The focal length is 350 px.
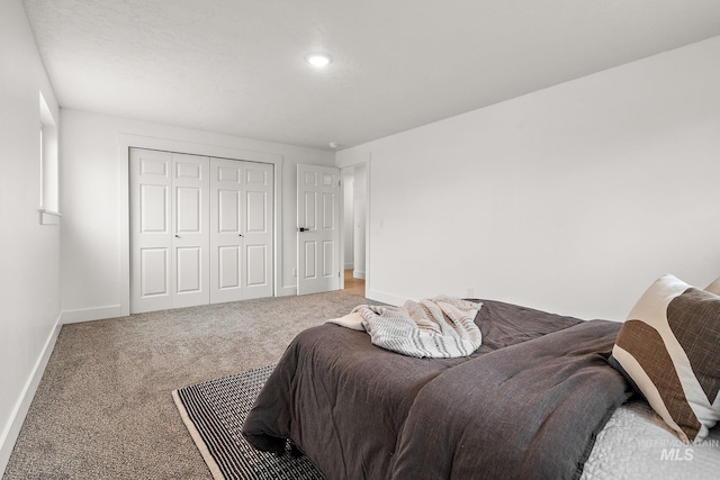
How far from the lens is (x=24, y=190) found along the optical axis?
2115 mm

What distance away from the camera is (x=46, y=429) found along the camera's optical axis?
1.88 meters

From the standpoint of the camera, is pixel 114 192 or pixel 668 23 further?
pixel 114 192

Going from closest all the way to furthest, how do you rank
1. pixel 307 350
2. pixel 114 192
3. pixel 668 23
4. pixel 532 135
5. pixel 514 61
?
1. pixel 307 350
2. pixel 668 23
3. pixel 514 61
4. pixel 532 135
5. pixel 114 192

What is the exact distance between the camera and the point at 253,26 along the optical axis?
223cm

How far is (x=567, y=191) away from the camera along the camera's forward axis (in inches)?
121

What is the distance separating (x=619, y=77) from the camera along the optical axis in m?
2.75

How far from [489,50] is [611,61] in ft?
3.34

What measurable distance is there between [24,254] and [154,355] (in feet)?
4.15

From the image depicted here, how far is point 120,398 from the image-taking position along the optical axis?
2.23m

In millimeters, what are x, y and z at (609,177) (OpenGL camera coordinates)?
(2024, 512, -2814)

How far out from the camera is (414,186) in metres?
4.54

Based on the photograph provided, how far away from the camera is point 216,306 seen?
471 cm

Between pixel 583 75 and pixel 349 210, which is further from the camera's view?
pixel 349 210

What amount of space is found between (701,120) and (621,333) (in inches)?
91.4

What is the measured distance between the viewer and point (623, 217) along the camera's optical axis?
2.74m

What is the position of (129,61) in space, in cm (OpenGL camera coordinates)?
(-178, 139, -269)

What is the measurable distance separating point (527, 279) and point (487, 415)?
9.22 feet

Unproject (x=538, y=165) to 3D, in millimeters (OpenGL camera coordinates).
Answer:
(1683, 701, -3271)

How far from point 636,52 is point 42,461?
437cm

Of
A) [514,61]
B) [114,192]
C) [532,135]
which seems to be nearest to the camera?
[514,61]

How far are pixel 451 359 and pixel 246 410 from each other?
142 cm

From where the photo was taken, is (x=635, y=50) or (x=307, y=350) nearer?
(x=307, y=350)
